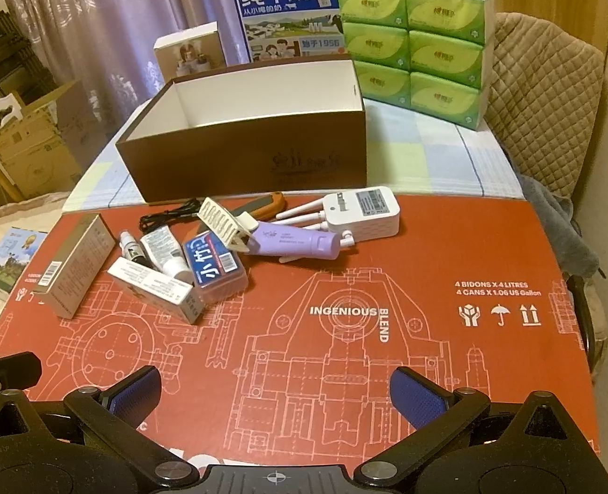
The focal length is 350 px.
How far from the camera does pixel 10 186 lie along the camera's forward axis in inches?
44.36

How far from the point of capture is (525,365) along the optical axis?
0.918ft

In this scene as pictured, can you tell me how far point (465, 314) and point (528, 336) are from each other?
76 millimetres

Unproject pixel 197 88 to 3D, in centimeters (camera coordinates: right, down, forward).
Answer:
(-19.6, -30.8, 60.5)

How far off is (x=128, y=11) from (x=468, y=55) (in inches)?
62.61

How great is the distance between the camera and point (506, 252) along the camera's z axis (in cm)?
37.4

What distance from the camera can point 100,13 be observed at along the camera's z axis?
1.240m

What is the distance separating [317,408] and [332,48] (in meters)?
0.658

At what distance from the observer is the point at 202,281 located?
35.7 cm

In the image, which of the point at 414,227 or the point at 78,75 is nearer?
the point at 414,227

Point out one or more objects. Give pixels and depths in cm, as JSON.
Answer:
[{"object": "blue case", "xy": [216, 266], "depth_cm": 36.9}, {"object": "tall gold carton", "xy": [75, 266], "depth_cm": 38.5}, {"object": "red printed cardboard sheet", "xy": [324, 336], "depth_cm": 33.2}, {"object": "padded chair", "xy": [544, 116], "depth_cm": 67.5}, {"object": "white router", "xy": [364, 212], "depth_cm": 39.7}, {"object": "white carton", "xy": [157, 289], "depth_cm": 34.6}]

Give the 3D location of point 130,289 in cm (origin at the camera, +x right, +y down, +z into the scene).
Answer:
(-20.2, 4.6, 37.3)

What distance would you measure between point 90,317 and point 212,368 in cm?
19.1

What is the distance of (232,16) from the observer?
1314 mm

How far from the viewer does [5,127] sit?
38.82 inches

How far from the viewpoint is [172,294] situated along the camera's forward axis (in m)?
0.339

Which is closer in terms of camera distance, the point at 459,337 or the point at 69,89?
the point at 459,337
